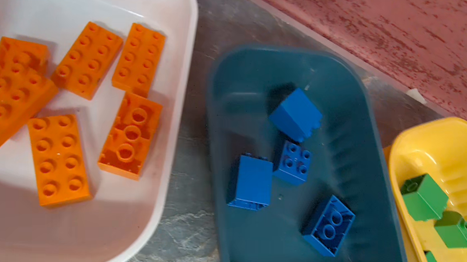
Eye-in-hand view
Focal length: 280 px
[request] If the green brick at (426, 199) drifted to the left in the image and the orange oblong brick at (134, 72) didn't move, would the two get closer horizontally?
[reply] yes
[request] Suppose the orange oblong brick at (134, 72) got nudged directly toward the green brick at (426, 199). Would it move to the left or right in the image?
[reply] right
